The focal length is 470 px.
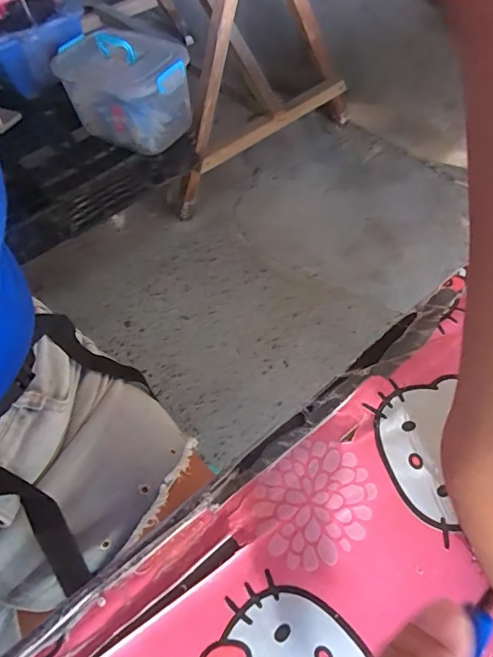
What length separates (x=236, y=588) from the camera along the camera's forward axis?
0.753 feet

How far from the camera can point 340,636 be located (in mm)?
218

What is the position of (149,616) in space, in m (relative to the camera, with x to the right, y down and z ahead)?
(-0.047, 0.138, 0.224)

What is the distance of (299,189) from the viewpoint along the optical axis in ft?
5.276

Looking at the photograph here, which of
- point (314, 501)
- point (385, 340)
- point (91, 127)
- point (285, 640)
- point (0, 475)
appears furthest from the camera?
point (91, 127)

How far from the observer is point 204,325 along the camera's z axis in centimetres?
138.3

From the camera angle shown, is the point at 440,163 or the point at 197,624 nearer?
the point at 197,624

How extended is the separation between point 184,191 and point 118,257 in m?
0.307

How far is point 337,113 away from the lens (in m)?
1.790

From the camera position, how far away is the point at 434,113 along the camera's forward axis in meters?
1.538

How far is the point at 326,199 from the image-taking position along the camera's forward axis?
5.279 ft

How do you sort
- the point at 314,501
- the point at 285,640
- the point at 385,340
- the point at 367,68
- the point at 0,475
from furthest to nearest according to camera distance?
the point at 367,68, the point at 0,475, the point at 385,340, the point at 314,501, the point at 285,640

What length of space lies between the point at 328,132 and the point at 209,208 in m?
0.624

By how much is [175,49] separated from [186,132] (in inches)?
8.20

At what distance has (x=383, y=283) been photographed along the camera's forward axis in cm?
142.4

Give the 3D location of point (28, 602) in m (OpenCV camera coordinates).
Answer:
(-0.170, 0.214, 0.364)

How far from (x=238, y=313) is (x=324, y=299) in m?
0.264

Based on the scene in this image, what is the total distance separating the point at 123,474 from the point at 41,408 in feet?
0.314

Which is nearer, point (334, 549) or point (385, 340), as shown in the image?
point (334, 549)

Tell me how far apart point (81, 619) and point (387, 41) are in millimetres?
1742

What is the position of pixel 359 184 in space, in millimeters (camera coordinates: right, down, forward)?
(402, -512, 1660)

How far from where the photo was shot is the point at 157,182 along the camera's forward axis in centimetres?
137.3

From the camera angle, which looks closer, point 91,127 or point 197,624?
point 197,624
